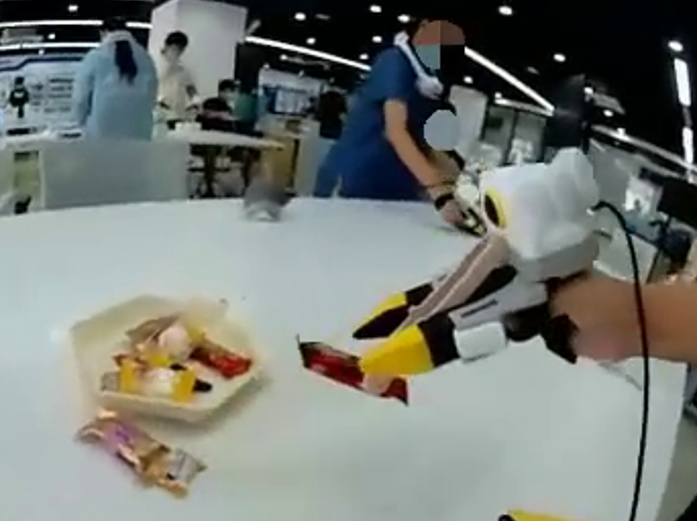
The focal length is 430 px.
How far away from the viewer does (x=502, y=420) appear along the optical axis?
464 mm

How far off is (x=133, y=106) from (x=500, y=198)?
2.34m

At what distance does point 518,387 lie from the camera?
0.54 metres

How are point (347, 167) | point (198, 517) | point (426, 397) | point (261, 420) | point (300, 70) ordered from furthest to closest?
point (300, 70) → point (347, 167) → point (426, 397) → point (261, 420) → point (198, 517)

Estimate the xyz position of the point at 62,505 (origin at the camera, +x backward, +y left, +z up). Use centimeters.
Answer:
(-22.1, 19.9, -17.4)

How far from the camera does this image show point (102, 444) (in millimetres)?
290

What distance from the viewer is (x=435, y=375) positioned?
526mm

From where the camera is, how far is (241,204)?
3.744ft

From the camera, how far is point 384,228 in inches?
46.55

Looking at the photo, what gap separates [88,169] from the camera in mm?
985

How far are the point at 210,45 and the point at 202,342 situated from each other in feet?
18.92

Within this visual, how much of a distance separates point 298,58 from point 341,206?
5.24 metres

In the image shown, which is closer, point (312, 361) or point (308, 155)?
point (312, 361)

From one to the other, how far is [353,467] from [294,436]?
6.2 centimetres

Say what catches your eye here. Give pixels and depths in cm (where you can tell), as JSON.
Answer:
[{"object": "tray", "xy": [86, 355]}, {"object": "table", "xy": [255, 493], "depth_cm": 29.2}, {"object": "packet", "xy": [353, 369], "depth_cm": 29.7}]

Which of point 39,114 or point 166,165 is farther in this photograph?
point 39,114

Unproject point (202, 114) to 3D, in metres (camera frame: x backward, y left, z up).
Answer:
(-3.938, 1.356, 1.478)

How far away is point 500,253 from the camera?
28.3 cm
